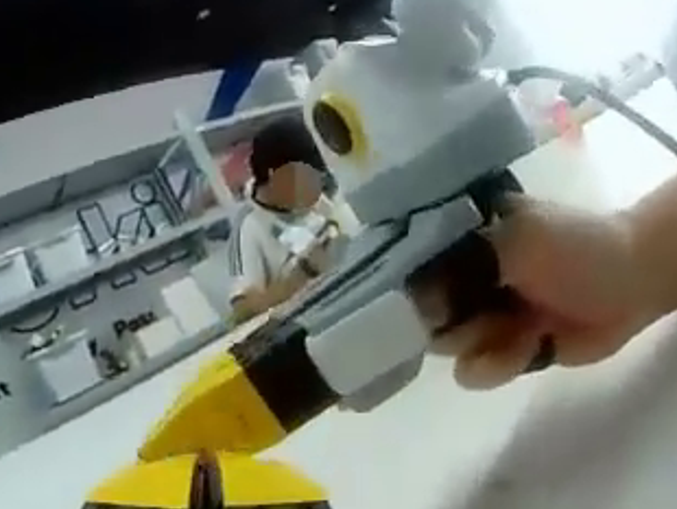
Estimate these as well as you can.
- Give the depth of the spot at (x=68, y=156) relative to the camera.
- 2.72 meters
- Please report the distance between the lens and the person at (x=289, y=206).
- 1.42 meters
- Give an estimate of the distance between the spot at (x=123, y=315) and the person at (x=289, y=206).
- 1.89 meters
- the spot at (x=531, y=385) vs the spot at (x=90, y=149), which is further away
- the spot at (x=90, y=149)
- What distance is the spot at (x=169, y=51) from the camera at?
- 3.11 meters
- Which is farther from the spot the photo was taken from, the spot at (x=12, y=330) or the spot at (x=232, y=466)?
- the spot at (x=12, y=330)
